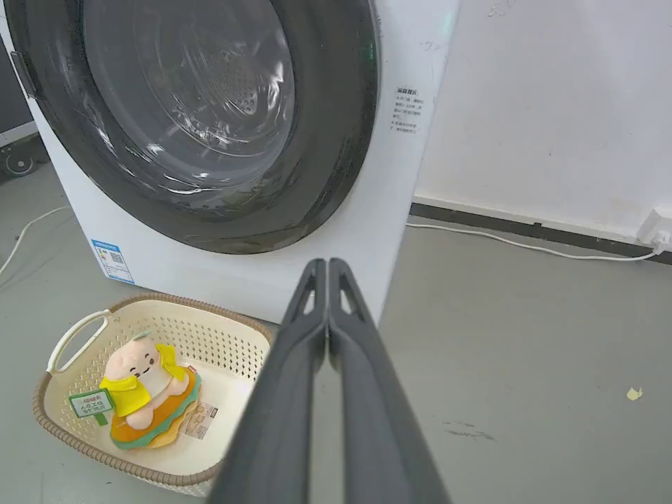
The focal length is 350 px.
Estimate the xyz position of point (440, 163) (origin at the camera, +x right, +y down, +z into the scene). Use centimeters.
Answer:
(28.6, -24.4, 95.5)

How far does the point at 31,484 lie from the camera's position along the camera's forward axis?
1.517 feet

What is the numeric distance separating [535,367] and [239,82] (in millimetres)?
737

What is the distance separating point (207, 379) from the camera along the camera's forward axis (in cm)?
60.5

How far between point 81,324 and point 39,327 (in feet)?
1.019

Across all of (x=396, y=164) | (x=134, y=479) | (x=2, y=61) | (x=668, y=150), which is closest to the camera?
(x=396, y=164)

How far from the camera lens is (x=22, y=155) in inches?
43.65

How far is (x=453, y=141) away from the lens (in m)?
0.908

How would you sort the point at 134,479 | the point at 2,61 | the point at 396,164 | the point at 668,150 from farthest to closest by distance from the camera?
the point at 2,61
the point at 668,150
the point at 134,479
the point at 396,164

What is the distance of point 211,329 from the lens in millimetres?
575

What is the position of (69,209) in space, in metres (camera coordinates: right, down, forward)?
(-0.812, -0.129, 0.991)

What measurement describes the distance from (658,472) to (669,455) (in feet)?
0.152

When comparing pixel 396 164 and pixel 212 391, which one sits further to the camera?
pixel 212 391

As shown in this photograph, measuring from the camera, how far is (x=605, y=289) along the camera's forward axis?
0.881m

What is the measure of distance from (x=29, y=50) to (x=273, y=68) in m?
0.322

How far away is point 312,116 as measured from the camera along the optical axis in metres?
0.373

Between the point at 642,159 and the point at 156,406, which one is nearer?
the point at 156,406

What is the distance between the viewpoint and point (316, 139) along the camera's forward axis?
38.5cm

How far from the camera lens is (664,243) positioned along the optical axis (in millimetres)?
894

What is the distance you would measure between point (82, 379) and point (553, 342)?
0.876 meters

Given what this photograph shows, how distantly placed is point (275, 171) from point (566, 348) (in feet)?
2.318

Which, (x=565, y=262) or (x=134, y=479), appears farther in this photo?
(x=565, y=262)

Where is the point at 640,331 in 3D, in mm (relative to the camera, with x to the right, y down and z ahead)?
(684, 178, 782)
